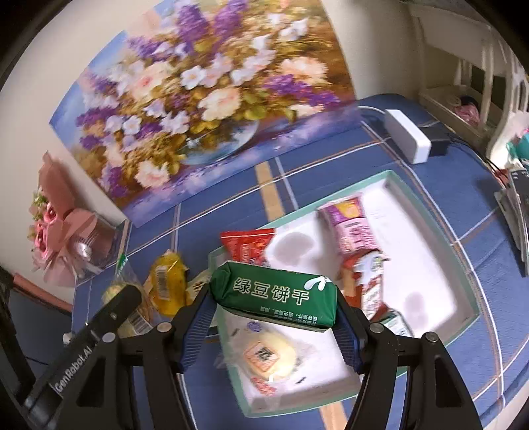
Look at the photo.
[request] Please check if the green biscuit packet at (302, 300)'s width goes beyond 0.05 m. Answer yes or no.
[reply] No.
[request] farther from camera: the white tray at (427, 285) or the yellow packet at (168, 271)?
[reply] The yellow packet.
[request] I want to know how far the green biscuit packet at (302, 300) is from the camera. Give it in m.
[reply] Around 0.092 m.
